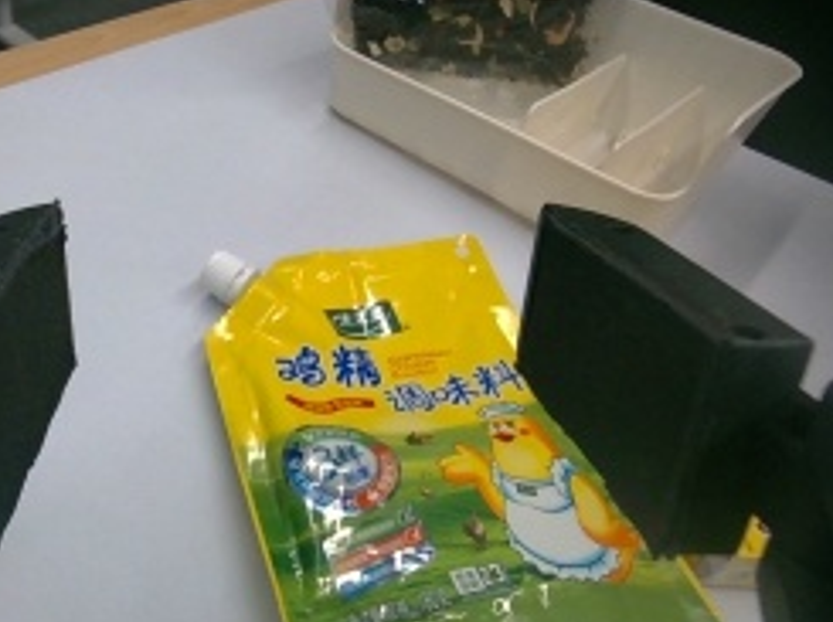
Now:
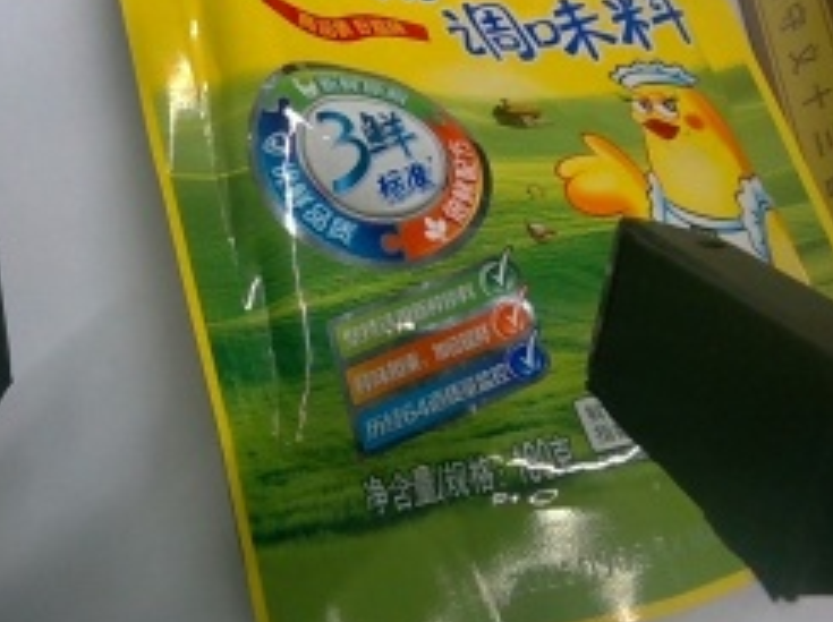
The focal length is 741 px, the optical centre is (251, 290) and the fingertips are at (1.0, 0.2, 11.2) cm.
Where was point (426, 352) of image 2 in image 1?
[372, 552]
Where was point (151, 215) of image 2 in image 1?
[237, 500]
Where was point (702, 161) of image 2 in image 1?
[526, 451]
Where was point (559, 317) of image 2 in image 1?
[439, 533]
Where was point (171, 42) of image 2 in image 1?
[245, 422]
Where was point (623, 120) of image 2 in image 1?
[481, 435]
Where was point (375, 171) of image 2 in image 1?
[342, 471]
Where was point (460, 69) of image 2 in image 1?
[392, 419]
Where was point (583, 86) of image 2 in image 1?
[460, 420]
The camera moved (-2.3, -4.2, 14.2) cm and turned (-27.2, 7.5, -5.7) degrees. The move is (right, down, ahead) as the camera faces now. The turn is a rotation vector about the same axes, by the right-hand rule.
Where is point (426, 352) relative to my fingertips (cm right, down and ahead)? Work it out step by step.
In image 1: (372, 552)
Lens distortion: small
Without the rotation = (372, 552) rotated by (27.2, -7.5, 5.7) degrees = (261, 194)
Parallax in x = 261 − 426 = -165 px
Pixels from centre = 261 − 251 = 10 px
Depth = (focal length × move right − pixels from centre × move ahead) / parallax = (741 × (-2.3) − 10 × 14.2) / (-165) = (-1704.3 − 142) / (-165) = -1846.3 / (-165) = 11.2 cm
Right of the camera = (x − centre x) × depth / focal length = (426 − 251) × 11.2 / 741 = 2.6 cm
Down from the camera = (y − centre y) × depth / focal length = (352 − 290) × 11.2 / 741 = 0.9 cm
From the fingertips = (right, down, depth) − fingertips = (2.6, 0.9, 11.2) − (1.0, 0.2, 11.2) = (1.6, 0.7, 0.0) cm
Between the fingers? yes
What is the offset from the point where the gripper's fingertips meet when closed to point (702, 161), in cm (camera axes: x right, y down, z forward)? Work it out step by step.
In image 1: (526, 451)
Lens distortion: small
Without the rotation = (526, 451) rotated by (27.2, -7.5, 5.7) degrees = (421, 114)
Parallax in x = 421 − 702 = -281 px
Pixels from centre = 421 − 251 = 170 px
Depth = (focal length × move right − pixels from centre × move ahead) / parallax = (741 × (-2.3) − 170 × 14.2) / (-281) = (-1704.3 − 2414) / (-281) = -4118.3 / (-281) = 14.7 cm
Right of the camera = (x − centre x) × depth / focal length = (702 − 251) × 14.7 / 741 = 8.9 cm
Down from the camera = (y − centre y) × depth / focal length = (161 − 290) × 14.7 / 741 = -2.6 cm
From the fingertips = (right, down, depth) − fingertips = (8.9, -2.6, 14.7) − (1.0, 0.2, 11.2) = (7.9, -2.8, 3.5) cm
Between the fingers? no
